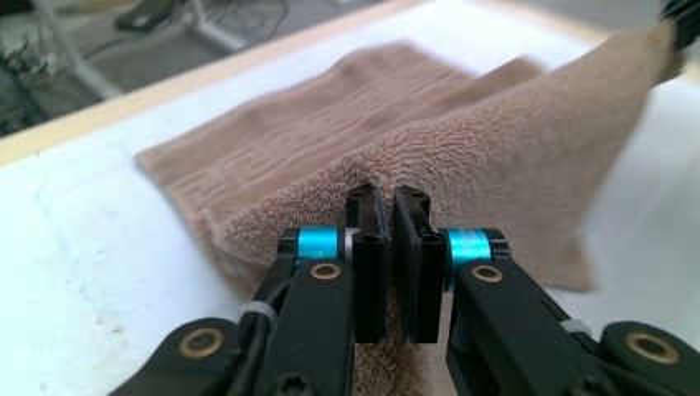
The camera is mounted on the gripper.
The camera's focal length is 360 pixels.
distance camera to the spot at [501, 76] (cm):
41.1
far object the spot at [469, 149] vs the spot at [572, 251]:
spot at [572, 251]
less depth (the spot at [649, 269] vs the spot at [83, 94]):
spot at [649, 269]
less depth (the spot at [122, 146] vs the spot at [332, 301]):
spot at [332, 301]
